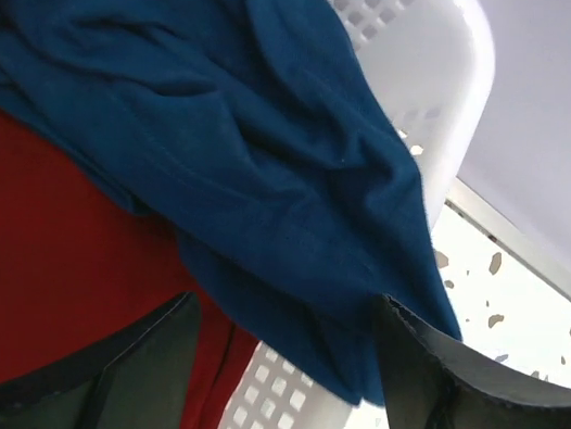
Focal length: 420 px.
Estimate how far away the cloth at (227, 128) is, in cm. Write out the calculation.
Real span ≈ 9.8 cm
Edge pixels: (157, 212), (330, 7)
Apparent span = √((330 − 157)² + (212 − 7)²) = 268 px
Depth = focal length × real span ÷ apparent span = 420 × 9.8 ÷ 268 = 15.4 cm
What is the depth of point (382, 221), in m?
0.151
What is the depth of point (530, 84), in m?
0.233
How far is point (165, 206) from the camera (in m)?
0.153
